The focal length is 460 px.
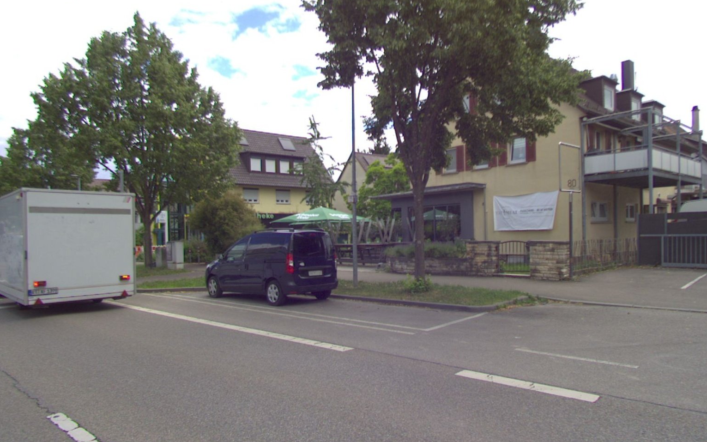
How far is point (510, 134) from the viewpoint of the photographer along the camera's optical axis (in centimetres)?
1183

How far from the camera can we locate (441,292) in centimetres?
1160

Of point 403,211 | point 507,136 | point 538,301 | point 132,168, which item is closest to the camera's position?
point 538,301

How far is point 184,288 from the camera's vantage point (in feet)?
50.6

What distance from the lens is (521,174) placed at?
2159 centimetres

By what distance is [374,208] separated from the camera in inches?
1319

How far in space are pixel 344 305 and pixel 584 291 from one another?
6033 millimetres

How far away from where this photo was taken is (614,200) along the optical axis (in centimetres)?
2161

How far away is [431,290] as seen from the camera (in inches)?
452

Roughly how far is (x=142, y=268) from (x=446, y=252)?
9515 mm

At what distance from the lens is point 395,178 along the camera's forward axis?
32.7 metres

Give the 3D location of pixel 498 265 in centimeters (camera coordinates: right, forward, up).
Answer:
(470, 1480, -141)

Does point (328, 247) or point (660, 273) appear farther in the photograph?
point (660, 273)

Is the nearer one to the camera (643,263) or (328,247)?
(328,247)

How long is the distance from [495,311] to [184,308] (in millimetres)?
7136

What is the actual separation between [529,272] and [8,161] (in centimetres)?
4004

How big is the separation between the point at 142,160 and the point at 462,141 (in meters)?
14.9

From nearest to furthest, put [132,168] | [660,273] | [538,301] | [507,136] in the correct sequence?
[538,301], [507,136], [660,273], [132,168]

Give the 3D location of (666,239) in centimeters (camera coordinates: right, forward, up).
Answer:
(1099, 1582, -64)

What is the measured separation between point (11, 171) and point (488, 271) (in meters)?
36.9

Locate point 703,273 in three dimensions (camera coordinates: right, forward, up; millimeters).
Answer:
(10789, 13806, -1562)

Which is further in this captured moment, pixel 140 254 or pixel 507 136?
pixel 507 136

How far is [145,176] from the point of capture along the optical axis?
20.6 metres
